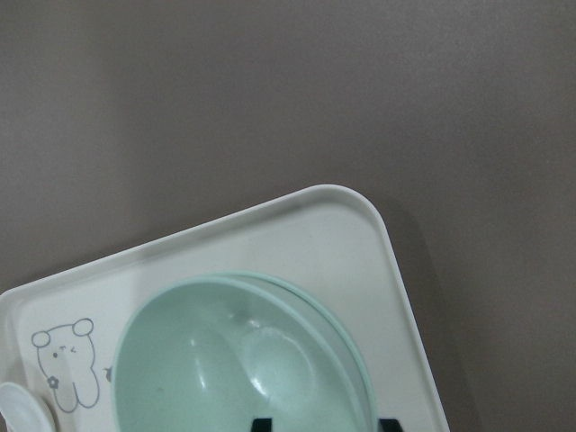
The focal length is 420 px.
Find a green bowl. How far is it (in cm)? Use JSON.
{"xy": [229, 350], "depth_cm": 23.6}
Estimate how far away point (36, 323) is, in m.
0.313
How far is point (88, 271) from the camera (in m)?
0.294
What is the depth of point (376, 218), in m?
0.232
